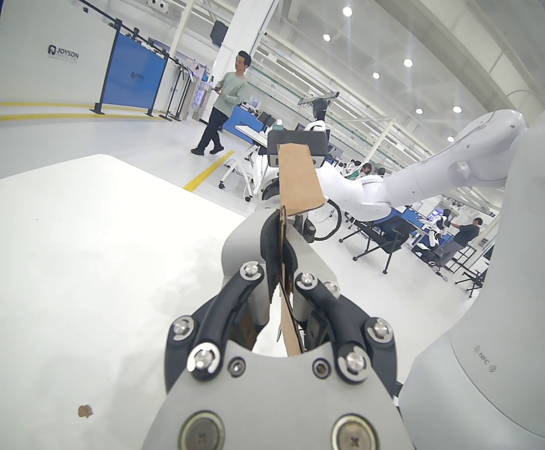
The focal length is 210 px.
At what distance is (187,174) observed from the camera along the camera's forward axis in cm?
264.2

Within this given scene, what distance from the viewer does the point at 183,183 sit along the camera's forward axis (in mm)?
2346

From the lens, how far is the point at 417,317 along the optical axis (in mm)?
2411

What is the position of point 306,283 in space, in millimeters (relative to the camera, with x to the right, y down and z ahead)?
(12, 24, 83)

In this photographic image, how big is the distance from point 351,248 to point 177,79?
4878 millimetres

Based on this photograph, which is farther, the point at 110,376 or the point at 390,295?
the point at 390,295

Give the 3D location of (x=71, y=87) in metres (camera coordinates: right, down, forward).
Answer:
(-2.427, -1.616, 2.164)

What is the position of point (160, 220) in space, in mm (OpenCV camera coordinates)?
(-280, -11, 479)

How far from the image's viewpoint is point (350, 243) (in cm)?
356.0

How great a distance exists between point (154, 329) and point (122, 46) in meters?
3.91

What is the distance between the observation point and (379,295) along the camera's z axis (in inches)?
95.91

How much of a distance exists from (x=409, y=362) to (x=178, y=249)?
2.20 metres

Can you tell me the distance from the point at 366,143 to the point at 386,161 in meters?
0.79

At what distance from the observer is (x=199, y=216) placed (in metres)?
0.58

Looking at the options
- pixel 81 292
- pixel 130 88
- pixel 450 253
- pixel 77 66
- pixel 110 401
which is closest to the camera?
pixel 110 401

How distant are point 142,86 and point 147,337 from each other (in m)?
4.49

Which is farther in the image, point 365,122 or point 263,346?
point 365,122

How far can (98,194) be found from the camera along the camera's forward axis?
0.44 meters

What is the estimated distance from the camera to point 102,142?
84.11 inches

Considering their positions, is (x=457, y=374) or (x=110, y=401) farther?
(x=457, y=374)

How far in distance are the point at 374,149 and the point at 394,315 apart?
4.92 metres

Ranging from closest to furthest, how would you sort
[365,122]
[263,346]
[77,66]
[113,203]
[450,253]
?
[263,346]
[113,203]
[77,66]
[450,253]
[365,122]

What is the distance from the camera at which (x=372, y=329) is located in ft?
0.23
